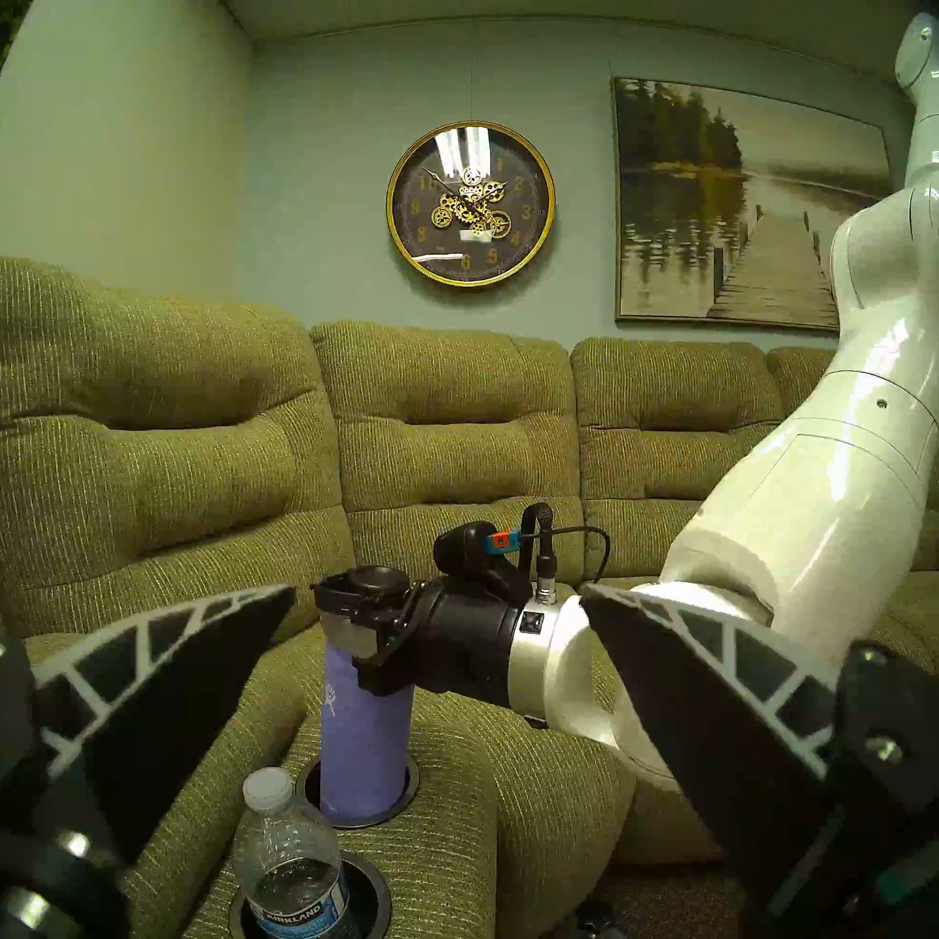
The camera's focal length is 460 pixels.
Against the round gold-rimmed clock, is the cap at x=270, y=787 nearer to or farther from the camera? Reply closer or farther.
Closer
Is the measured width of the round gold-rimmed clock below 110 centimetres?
Yes
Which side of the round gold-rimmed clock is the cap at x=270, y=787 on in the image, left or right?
Left
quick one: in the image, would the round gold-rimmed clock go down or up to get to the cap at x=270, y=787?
Down
